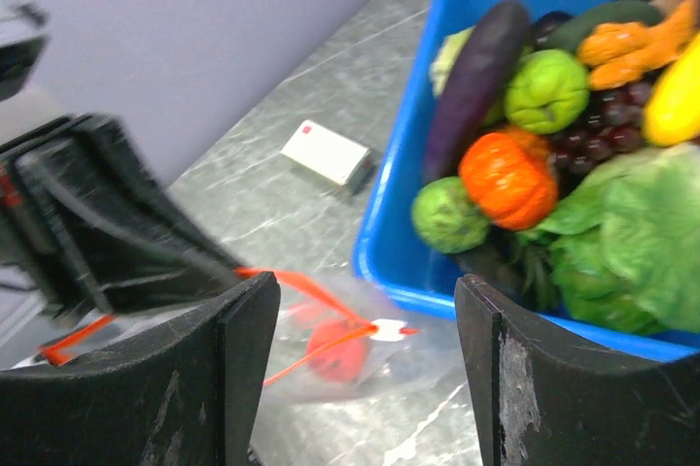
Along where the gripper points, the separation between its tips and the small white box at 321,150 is three hundred forty-six millimetres.
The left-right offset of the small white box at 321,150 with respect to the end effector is seventy-four millimetres left.
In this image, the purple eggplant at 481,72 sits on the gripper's right.
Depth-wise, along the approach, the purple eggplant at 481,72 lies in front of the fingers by two hundred thirty-eight millimetres.
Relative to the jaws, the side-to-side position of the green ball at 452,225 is sixty-six millimetres right.
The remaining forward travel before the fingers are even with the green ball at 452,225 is one hundred fifty-nine millimetres.
